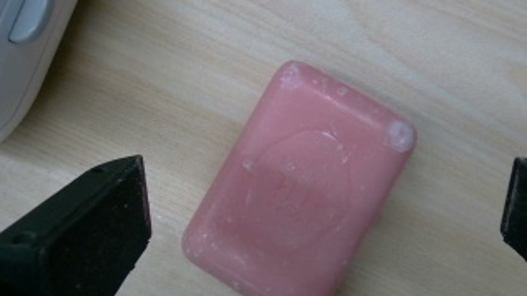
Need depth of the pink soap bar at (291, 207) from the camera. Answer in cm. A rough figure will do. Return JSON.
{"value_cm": 11}

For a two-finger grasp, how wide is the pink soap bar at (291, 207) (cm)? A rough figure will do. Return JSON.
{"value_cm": 5}

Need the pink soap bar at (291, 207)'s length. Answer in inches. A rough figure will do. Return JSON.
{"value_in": 3}

